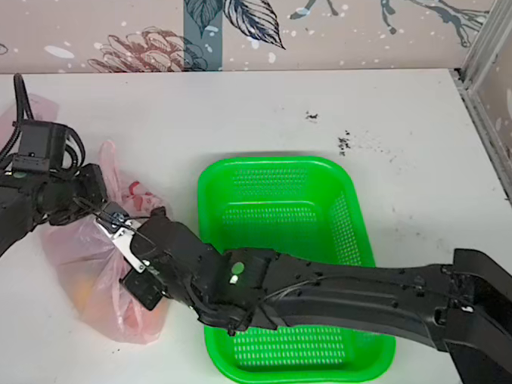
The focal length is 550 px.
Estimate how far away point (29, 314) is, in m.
0.901
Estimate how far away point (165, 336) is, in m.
0.865
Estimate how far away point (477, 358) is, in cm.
43.9
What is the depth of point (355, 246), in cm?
87.9
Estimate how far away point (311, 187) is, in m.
0.961
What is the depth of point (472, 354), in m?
0.438
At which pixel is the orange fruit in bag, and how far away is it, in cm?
(82, 295), 85.9 cm
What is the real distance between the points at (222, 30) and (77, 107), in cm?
36.4
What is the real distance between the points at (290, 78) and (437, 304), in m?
0.821
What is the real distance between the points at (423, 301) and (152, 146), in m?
0.704
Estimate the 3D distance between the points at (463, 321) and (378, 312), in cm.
7.4
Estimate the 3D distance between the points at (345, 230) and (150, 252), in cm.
45.2
